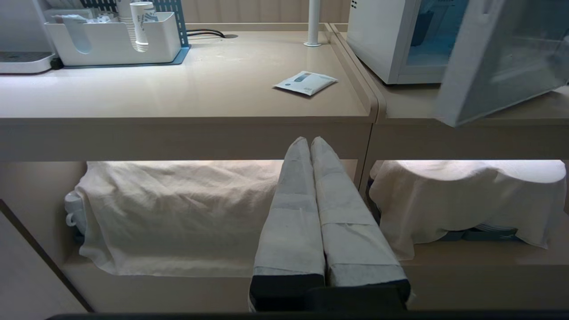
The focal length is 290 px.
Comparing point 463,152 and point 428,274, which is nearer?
point 463,152

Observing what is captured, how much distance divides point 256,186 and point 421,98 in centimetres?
47.5

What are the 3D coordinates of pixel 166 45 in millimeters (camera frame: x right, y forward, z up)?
(-301, 744, 306)

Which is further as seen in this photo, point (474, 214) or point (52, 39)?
point (474, 214)

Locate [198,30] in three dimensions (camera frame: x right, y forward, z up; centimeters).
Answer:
(-29.7, 101.7, 47.2)

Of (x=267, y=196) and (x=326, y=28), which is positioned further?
(x=326, y=28)

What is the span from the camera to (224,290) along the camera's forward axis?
0.89m

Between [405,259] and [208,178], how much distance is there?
24.99 inches

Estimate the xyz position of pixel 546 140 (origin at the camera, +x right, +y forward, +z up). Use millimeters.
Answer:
(524, 566, 46)

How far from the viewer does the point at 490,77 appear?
458 mm

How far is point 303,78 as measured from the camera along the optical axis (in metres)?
0.66

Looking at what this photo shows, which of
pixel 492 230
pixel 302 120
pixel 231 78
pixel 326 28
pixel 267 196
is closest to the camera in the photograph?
pixel 302 120

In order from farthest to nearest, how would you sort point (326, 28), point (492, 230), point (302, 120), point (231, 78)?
point (326, 28), point (492, 230), point (231, 78), point (302, 120)

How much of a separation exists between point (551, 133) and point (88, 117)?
0.88 meters

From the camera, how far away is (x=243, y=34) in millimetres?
1041

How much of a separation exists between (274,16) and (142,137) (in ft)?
2.48

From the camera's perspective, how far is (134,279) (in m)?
0.85

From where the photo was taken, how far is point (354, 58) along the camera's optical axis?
2.393ft

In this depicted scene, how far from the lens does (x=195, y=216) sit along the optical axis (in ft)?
2.73

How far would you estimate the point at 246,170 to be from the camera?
34.13 inches

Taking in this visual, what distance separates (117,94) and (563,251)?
131.4 centimetres

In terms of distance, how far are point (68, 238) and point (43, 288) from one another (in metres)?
0.17

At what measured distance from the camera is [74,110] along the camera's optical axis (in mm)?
551
